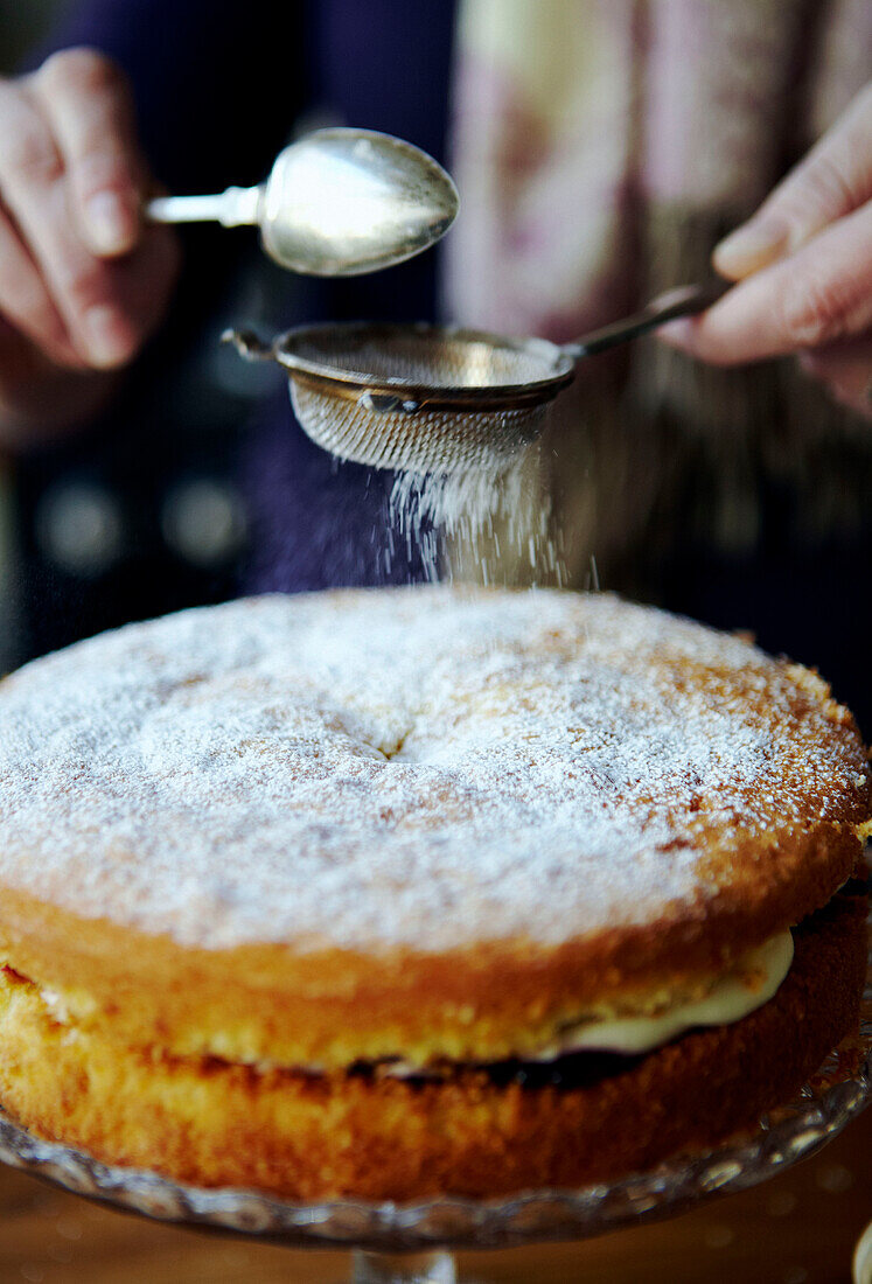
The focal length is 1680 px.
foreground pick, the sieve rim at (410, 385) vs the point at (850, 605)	The sieve rim at (410, 385).
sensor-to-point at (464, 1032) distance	0.311 m.
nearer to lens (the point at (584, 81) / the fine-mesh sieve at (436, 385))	The fine-mesh sieve at (436, 385).
